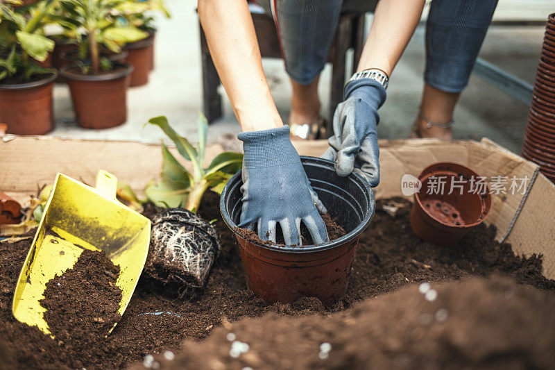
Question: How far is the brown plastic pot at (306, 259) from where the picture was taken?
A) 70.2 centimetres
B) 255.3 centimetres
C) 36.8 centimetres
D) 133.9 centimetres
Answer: A

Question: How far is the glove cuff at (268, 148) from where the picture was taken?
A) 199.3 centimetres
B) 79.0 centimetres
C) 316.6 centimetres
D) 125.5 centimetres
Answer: B

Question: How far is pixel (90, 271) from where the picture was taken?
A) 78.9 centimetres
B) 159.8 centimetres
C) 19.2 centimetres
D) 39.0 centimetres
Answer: A

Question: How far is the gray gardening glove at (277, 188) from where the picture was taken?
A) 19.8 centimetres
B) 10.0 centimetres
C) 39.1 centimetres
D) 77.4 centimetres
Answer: D

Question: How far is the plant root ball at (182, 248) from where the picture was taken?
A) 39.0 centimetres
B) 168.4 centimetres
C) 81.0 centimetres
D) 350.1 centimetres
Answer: C

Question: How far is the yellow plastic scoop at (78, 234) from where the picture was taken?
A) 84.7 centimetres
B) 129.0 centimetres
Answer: A

